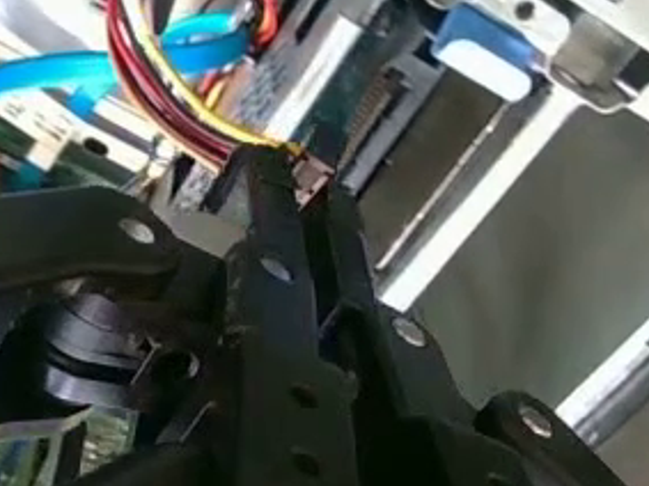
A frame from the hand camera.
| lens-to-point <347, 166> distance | 0.174 m. |
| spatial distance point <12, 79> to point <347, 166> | 0.080 m. |
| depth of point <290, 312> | 0.115 m. |
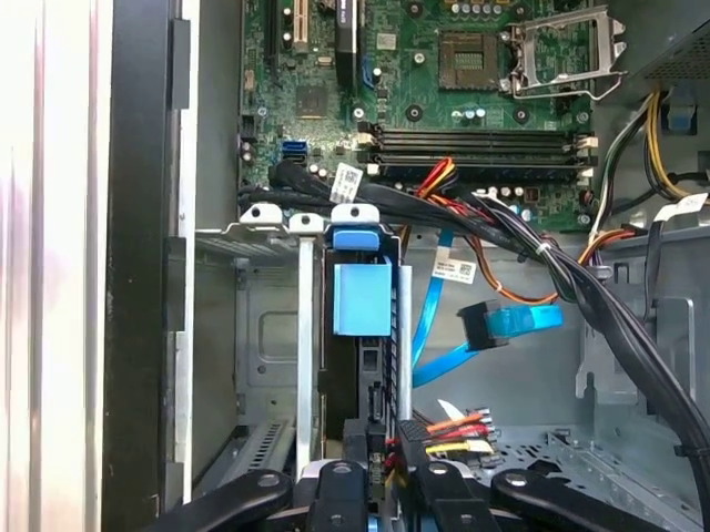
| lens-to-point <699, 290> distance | 0.211 m. |
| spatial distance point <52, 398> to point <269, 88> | 0.271 m. |
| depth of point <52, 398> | 0.315 m. |
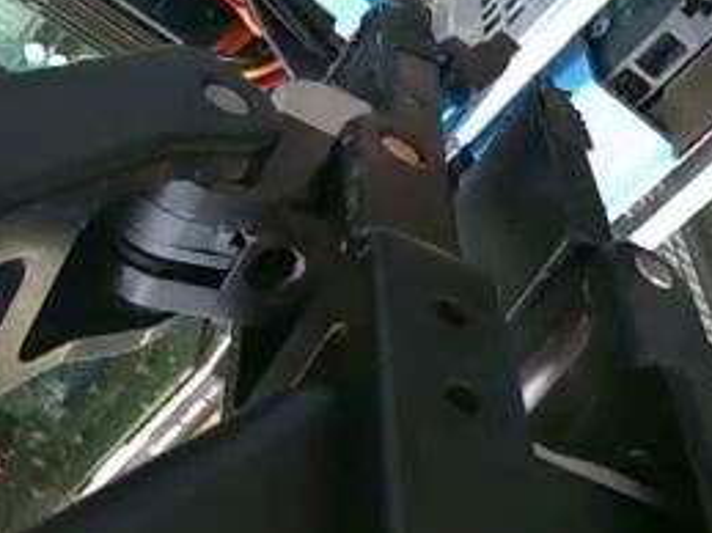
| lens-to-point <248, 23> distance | 0.268 m. |
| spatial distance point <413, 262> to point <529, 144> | 0.053 m. |
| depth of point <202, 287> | 0.111 m. |
